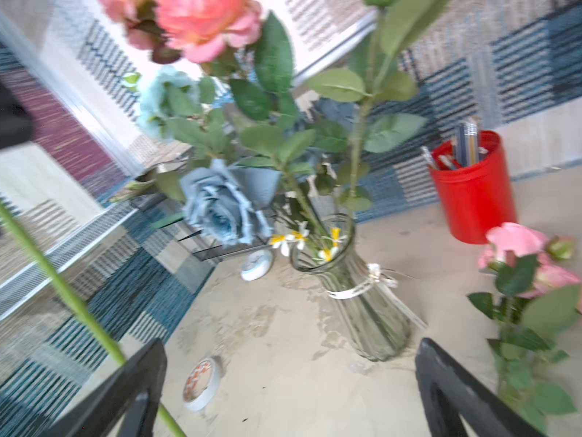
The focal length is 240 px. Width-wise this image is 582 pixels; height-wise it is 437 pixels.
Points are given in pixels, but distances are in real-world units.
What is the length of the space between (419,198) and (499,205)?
8.52 inches

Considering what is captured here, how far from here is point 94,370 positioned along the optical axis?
0.70 metres

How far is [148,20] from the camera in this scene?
20.2cm

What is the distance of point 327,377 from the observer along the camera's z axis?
415mm

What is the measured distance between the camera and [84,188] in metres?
0.77

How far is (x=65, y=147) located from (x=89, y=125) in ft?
0.32

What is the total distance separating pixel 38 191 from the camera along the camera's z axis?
2.244ft

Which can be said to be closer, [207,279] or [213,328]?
[213,328]

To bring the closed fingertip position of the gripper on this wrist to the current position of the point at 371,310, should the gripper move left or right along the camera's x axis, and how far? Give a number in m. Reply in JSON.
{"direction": "right", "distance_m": 0.113}

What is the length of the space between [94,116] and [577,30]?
1141 mm

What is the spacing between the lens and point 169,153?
78.2 cm

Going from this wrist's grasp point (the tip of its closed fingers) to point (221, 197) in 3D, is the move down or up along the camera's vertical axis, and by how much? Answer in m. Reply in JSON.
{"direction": "up", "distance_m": 0.068}

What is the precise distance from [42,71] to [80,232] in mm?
450

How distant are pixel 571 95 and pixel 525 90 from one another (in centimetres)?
6.9

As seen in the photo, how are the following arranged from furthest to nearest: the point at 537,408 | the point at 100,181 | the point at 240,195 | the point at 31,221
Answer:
1. the point at 100,181
2. the point at 31,221
3. the point at 537,408
4. the point at 240,195

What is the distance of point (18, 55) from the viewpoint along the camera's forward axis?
2.329ft

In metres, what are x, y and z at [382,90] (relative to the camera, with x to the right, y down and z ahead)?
(0.077, -0.099, 0.201)

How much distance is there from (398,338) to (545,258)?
0.742 feet

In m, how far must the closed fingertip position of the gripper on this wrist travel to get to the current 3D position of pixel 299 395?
0.40

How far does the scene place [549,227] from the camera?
38.1 centimetres

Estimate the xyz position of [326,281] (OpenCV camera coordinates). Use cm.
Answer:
(4.9, 8.0, 33.4)

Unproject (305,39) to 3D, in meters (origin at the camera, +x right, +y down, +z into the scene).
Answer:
(0.029, -0.330, 0.481)

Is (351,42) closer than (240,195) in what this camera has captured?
No

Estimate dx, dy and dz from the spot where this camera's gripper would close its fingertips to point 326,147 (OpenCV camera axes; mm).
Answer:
(31, -116, 147)

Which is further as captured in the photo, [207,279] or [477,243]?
[207,279]

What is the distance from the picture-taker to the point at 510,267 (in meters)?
0.29

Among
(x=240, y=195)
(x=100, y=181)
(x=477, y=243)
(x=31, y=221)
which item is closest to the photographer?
(x=240, y=195)
